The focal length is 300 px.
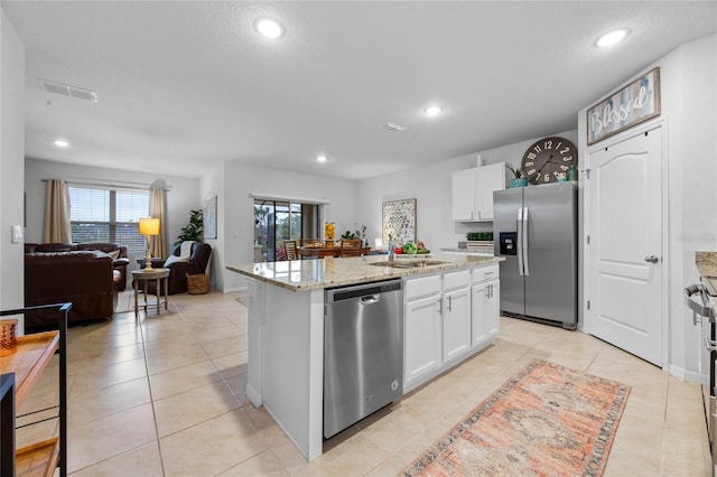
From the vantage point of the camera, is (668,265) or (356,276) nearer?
(356,276)

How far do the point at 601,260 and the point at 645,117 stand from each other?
1.37 m

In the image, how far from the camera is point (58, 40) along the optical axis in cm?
214

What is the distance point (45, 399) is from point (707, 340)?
3.87m

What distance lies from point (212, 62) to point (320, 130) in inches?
67.4

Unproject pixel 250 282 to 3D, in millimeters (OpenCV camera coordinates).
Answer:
(-711, 291, 1950)

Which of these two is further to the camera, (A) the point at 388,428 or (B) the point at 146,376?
(B) the point at 146,376

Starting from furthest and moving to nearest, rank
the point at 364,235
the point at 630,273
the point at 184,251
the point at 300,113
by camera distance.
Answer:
the point at 364,235
the point at 184,251
the point at 300,113
the point at 630,273

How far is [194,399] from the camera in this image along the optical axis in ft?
6.61

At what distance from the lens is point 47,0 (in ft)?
5.86

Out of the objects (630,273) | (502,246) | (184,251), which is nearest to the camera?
(630,273)

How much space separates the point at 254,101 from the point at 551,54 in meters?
2.70

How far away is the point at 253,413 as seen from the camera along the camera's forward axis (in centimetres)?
187

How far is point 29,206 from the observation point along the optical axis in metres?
5.47

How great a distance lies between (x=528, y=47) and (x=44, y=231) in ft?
26.2

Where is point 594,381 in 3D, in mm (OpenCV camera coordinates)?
(1792, 1085, 2252)

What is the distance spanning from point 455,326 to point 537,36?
2.21 m

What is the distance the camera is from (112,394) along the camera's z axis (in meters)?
2.07

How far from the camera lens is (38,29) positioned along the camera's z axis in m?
2.03

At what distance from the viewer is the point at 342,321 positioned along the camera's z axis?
159 centimetres

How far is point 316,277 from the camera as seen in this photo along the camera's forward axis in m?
1.68

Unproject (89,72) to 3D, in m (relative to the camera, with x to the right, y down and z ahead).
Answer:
(-2.31, -1.43, 2.54)

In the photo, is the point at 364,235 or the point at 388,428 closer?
the point at 388,428
